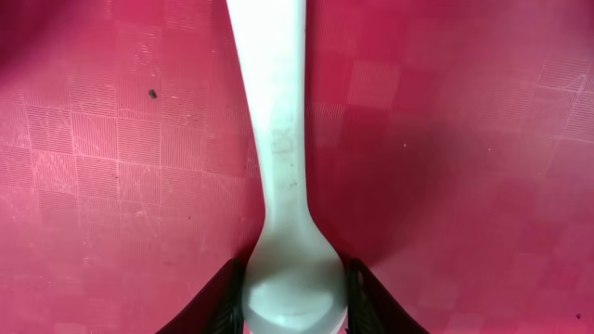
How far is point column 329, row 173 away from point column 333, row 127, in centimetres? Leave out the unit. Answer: 1.4
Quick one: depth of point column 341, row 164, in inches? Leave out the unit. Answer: 3.4
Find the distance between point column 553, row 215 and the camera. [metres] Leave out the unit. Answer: 0.092
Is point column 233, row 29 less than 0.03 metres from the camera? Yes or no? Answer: No.
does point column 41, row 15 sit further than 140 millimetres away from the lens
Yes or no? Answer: No.
